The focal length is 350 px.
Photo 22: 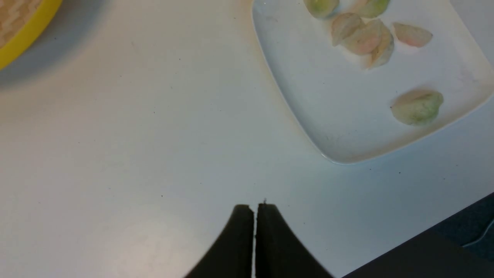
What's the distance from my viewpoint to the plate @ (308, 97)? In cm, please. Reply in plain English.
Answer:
Looks like 40.5 cm.
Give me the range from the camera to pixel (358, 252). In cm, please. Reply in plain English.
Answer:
Its depth is about 37.4 cm.
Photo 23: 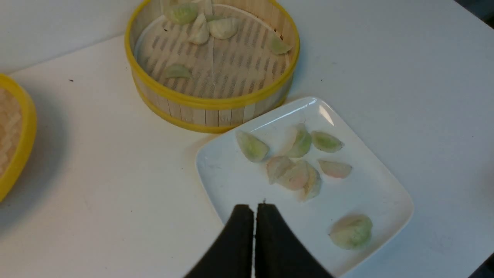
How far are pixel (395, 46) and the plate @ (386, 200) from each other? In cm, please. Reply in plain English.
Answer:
33.1 cm
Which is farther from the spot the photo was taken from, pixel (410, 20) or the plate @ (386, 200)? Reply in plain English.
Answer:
It would be pixel (410, 20).
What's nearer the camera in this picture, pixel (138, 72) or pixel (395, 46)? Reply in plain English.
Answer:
Should be pixel (138, 72).
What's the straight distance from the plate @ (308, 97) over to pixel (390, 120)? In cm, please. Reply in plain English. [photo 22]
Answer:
Looks like 9.8 cm.
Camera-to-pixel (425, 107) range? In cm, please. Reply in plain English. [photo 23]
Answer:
Its depth is about 58.9 cm.
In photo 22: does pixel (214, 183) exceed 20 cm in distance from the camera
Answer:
yes
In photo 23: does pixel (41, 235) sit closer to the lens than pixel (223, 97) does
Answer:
yes
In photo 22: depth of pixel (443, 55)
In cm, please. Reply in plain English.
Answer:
Estimated at 42.5 cm.
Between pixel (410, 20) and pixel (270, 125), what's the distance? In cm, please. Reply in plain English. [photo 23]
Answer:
The distance is about 41.5 cm.
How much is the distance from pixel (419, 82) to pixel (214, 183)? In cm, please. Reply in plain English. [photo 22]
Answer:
Around 26.8 cm.
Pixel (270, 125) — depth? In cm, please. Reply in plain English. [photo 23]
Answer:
Around 52.4 cm.
